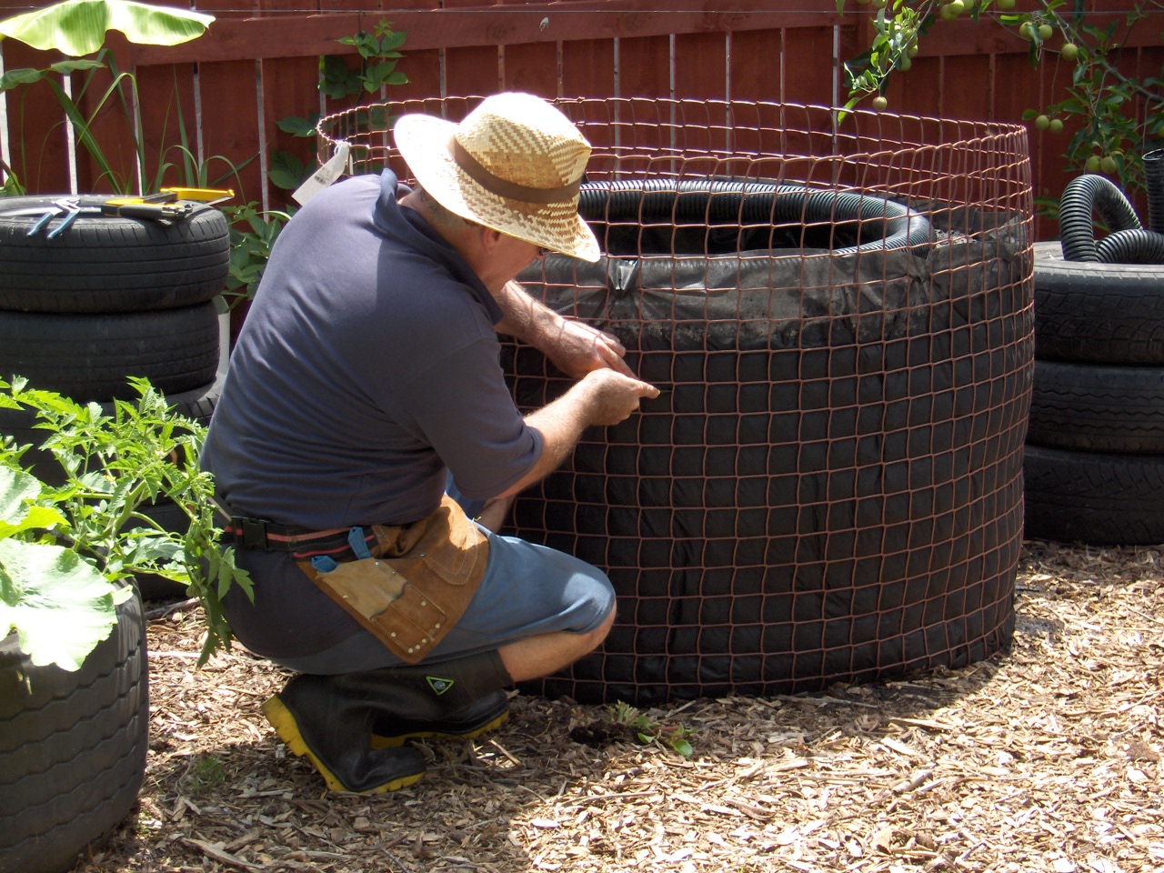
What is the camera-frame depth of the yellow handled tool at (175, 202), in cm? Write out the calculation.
Edge pixels: (100, 209), (234, 196)
Real size across the view ≈ 37.7 cm
Size in the image = √((234 − 100)² + (209 − 196)²) = 135 px
Focal length ≈ 1330 px
Distance = focal length × real size / size in the image = 1330 × 37.7 / 135 = 371.4 cm
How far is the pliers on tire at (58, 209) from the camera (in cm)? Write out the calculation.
Edge pixels: (71, 197), (33, 236)
Real size across the view ≈ 14.9 cm
Size in the image = √((71 − 33)² + (236 − 197)²) = 54 px
Distance = focal length × real size / size in the image = 1330 × 14.9 / 54 = 367.0 cm
